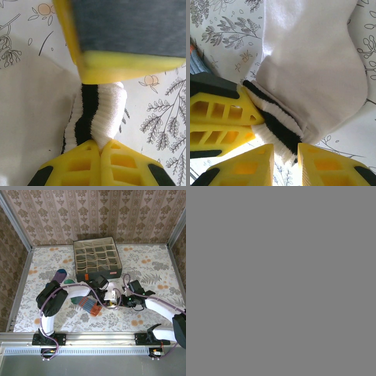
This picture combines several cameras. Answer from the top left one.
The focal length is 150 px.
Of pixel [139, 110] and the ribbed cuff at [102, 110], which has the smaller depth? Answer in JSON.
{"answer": "ribbed cuff at [102, 110]"}
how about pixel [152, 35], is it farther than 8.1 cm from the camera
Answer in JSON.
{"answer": false}
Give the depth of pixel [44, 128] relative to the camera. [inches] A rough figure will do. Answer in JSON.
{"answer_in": 4}
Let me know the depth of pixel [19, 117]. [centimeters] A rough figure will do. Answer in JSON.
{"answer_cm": 11}
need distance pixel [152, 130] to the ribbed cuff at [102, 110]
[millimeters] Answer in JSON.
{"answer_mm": 60}
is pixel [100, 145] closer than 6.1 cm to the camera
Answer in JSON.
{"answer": false}
